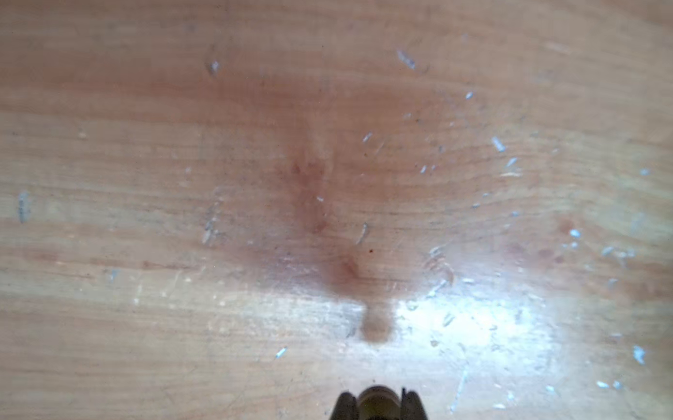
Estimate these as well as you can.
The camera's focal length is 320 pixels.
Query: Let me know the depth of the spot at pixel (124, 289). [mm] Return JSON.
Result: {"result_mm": 132}
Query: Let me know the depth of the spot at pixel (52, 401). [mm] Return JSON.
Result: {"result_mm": 149}
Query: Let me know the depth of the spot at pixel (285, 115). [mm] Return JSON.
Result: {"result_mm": 110}
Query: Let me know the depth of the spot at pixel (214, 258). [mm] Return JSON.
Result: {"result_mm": 125}
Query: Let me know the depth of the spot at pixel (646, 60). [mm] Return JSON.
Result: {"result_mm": 92}
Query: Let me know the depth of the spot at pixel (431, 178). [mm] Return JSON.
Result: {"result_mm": 108}
